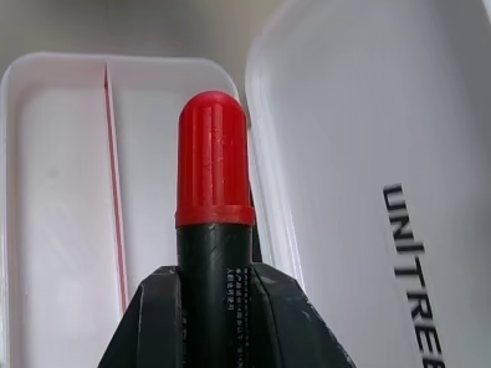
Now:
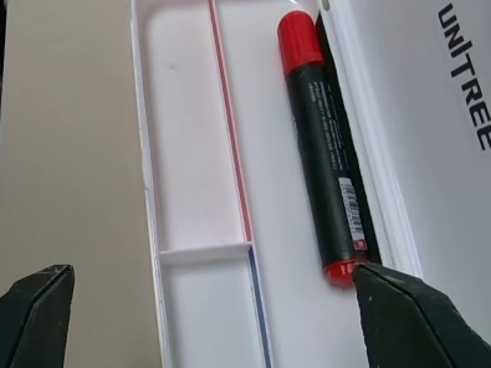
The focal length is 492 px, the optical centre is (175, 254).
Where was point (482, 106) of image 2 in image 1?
[432, 331]
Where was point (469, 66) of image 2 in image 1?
[418, 274]
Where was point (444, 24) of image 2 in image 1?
[390, 206]
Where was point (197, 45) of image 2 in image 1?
[86, 148]
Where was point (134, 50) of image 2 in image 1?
[2, 149]
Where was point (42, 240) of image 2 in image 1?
out of view
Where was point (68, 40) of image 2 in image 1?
out of view
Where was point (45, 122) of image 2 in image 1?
out of view
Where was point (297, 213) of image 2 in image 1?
out of view
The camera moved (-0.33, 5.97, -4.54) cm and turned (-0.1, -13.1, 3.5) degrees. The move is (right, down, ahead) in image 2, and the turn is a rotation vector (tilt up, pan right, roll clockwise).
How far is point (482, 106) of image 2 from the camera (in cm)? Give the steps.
Same point in image 1: (432, 331)
Lens distortion: too large to triangulate
Depth ≈ 14.9 cm
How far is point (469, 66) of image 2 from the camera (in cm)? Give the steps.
Same point in image 1: (418, 274)
Lens distortion: small
With the camera's turn undone = (418, 274) rotated by (0.1, 13.1, -3.5) degrees = (580, 255)
Disparity in y = 255 - 66 = 189 px
Pixels from centre = 255 - 254 = 1 px
Depth = (focal length * move down - pixels from centre * move ahead) / disparity = (492 * 5.97 - 1 * (-4.54)) / 189 = (2937.24 - (-4.54)) / 189 = 2941.78 / 189 = 15.6 cm
